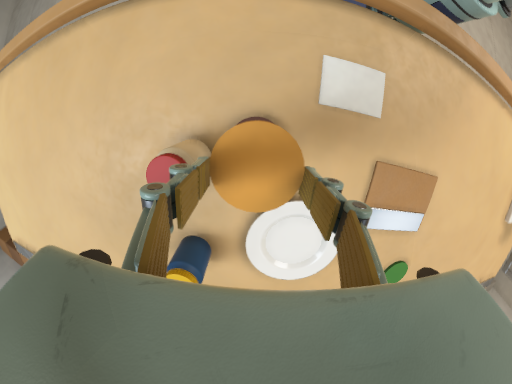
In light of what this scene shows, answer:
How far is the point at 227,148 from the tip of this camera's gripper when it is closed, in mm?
45

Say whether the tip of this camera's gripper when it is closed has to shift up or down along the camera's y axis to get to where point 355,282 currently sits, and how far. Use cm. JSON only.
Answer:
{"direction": "down", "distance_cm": 5.1}

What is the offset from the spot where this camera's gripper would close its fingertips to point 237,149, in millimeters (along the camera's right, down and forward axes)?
(-19, -33, 3)

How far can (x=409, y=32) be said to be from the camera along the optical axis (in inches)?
10.42

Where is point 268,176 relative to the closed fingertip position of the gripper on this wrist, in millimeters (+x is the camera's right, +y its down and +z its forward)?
(13, -6, 13)

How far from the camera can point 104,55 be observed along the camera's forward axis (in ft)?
0.981

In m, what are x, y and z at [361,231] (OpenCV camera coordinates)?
(0.056, 0.021, 0.098)

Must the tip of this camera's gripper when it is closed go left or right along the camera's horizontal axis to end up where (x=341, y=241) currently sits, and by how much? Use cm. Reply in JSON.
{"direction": "right", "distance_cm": 5.7}

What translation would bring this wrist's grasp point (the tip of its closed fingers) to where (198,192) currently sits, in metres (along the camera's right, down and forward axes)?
(-0.052, 0.010, -0.019)

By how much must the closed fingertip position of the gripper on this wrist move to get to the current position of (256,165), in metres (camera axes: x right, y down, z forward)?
(0.000, -0.017, 0.009)

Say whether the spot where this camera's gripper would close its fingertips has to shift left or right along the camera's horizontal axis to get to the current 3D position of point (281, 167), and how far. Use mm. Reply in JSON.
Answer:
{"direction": "right", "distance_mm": 26}

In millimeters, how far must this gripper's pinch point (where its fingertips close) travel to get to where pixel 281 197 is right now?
39

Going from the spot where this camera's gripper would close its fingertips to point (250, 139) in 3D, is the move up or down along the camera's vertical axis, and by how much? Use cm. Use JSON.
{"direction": "up", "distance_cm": 4.2}

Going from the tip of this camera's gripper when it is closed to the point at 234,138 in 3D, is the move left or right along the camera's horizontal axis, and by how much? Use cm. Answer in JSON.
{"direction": "left", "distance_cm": 2.2}

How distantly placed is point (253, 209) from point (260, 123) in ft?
0.307

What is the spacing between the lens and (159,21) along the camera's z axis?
0.281 meters

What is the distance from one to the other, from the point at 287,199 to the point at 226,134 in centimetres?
9.5

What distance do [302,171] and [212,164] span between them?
0.094 m

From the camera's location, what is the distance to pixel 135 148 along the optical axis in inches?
15.09

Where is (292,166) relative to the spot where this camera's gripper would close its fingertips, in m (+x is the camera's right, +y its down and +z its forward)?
(0.038, -0.017, 0.008)
